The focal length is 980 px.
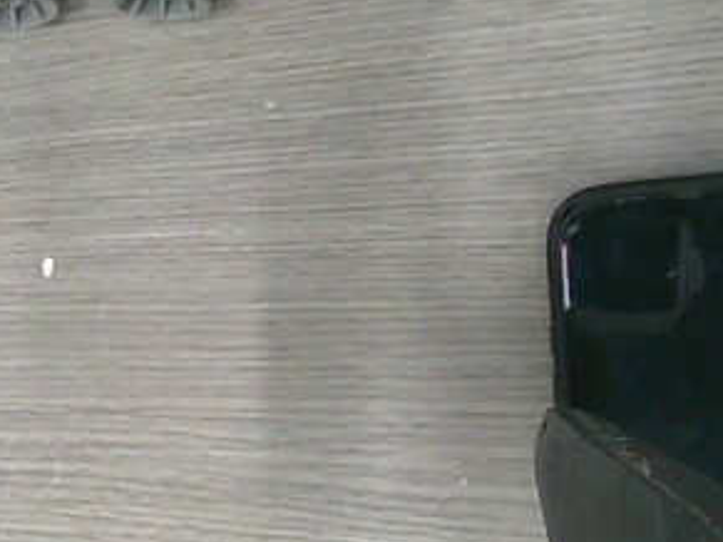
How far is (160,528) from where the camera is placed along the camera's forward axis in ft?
0.891

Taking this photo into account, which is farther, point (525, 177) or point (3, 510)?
point (3, 510)

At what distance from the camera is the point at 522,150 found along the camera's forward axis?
0.807 feet

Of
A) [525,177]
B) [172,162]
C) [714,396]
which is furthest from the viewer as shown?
[172,162]

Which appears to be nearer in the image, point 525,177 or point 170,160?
point 525,177

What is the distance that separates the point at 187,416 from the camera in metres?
0.269

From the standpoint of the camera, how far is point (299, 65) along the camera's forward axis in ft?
0.853

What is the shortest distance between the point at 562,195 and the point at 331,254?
0.198 ft

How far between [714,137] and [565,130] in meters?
0.034

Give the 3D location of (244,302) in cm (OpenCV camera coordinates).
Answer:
(-3.2, 0.9, 26.5)

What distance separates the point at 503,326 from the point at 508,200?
0.032m

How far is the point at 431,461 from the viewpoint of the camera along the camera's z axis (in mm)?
252

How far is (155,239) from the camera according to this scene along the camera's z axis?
0.890 ft

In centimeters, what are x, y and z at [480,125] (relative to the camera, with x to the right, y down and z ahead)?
(2.9, -3.6, 24.8)

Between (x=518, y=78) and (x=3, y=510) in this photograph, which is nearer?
(x=518, y=78)

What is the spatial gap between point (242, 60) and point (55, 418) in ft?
0.384

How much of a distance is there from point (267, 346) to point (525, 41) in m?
0.102

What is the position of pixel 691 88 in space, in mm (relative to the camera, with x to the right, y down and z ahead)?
(76, -42, 236)

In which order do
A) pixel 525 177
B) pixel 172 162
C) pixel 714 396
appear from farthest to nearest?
pixel 172 162
pixel 525 177
pixel 714 396

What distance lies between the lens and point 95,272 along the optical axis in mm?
276

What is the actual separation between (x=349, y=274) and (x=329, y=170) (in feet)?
0.092

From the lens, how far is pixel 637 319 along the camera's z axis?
0.755ft

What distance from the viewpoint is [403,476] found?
0.254 meters
